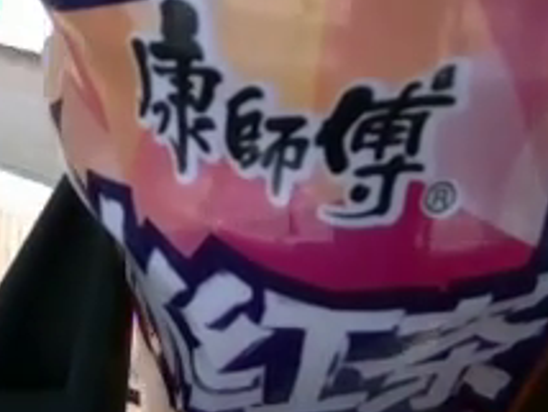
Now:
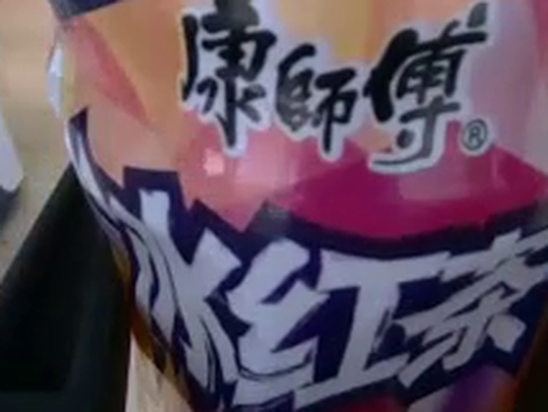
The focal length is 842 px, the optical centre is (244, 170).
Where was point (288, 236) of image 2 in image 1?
moved
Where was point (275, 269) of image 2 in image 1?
moved
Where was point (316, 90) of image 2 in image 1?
moved
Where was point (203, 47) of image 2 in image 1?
moved
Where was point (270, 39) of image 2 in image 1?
moved
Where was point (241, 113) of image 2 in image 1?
moved
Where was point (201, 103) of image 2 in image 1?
moved
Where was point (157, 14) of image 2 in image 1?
moved
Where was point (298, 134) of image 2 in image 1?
moved
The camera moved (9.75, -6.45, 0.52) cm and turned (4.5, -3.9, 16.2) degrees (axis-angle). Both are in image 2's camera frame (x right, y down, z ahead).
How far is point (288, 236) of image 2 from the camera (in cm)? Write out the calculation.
Same point in image 1: it moved, so can't triangulate
Estimated depth ≈ 7.1 cm
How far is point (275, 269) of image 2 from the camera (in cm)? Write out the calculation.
Same point in image 1: it moved, so can't triangulate
Estimated depth ≈ 7.3 cm
